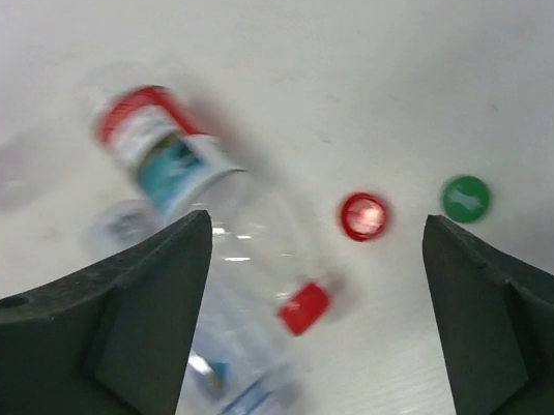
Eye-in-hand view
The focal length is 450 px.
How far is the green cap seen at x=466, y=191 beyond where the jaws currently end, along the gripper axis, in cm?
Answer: about 8 cm
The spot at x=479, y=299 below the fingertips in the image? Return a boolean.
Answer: true
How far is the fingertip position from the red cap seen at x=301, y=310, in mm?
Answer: about 134 mm
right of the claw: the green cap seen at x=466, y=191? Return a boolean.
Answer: true
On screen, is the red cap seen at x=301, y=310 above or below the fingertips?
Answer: below
